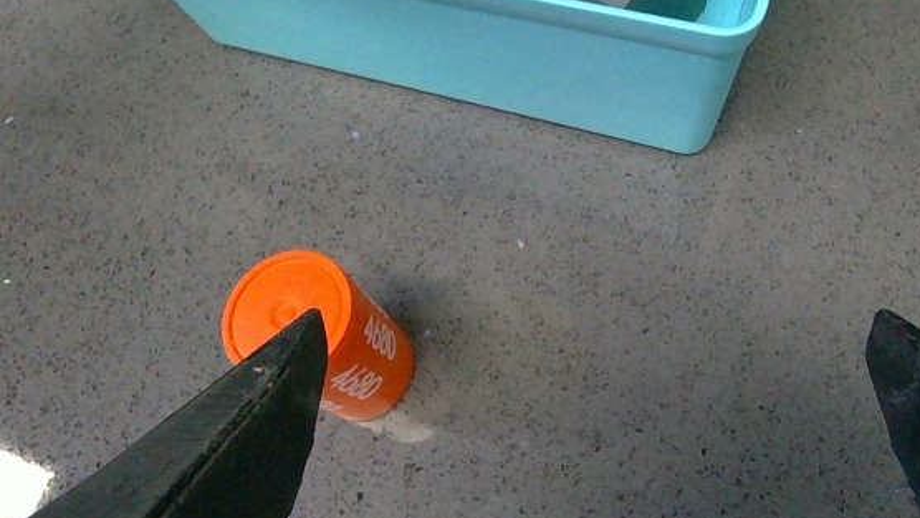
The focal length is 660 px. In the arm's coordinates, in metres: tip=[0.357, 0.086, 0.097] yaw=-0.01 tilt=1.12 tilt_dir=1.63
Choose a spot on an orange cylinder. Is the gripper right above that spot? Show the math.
Orange cylinder: at (369, 350)
Where the gripper would land: (610, 501)
Offset right in the picture ≈ -0.080 m
Offset up in the picture ≈ 0.041 m
Picture right, in the arm's axes = (cos(yaw), sin(yaw)) = (cos(-0.01), sin(-0.01)) = (1.000, -0.010)
Picture up, in the arm's axes = (-sin(yaw), cos(yaw)) = (0.010, 1.000)
Move = offset right × picture right + offset up × picture up = -0.080 × (1.000, -0.010) + 0.041 × (0.010, 1.000) = (-0.080, 0.042) m
Goal = tip + move = (0.357, 0.086) + (-0.080, 0.042) = (0.277, 0.128) m
Length of the move = √((-0.080)² + 0.042²) = 0.090 m
Lined up (within 0.02 m)? 0.090 ≥ 0.02, so no
